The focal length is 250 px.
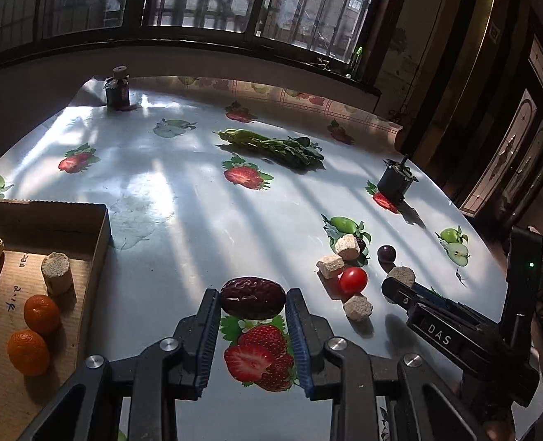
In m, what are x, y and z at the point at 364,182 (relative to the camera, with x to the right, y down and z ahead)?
(0.183, -0.076, 0.471)

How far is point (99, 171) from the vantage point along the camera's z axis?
289 millimetres

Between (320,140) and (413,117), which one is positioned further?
(413,117)

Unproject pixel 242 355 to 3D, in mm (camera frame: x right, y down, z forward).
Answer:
(-22, 108, 180)

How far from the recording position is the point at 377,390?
2.48 inches

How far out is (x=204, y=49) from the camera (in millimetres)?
942

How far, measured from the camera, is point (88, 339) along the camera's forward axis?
0.14 m

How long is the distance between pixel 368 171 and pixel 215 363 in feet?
1.59

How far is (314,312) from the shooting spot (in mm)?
229

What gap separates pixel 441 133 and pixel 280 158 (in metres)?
1.18

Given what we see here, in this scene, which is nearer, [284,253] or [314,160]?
[284,253]

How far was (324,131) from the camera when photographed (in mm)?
612

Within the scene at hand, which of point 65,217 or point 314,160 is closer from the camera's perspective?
point 65,217

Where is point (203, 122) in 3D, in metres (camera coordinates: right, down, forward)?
(-0.136, -0.203, 0.480)

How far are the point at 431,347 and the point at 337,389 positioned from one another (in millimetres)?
254

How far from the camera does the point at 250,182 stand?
0.36 m

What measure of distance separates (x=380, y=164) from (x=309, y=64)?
83.7 cm

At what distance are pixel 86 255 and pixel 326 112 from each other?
2.030ft

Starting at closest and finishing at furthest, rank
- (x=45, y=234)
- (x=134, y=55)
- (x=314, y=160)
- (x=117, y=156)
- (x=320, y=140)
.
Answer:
(x=45, y=234) < (x=117, y=156) < (x=314, y=160) < (x=320, y=140) < (x=134, y=55)

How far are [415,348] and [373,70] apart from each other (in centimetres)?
138.8

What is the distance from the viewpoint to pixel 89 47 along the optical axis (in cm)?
76.4

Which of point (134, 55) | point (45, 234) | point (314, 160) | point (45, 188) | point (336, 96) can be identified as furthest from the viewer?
point (336, 96)

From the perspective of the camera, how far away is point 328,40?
110.7 cm
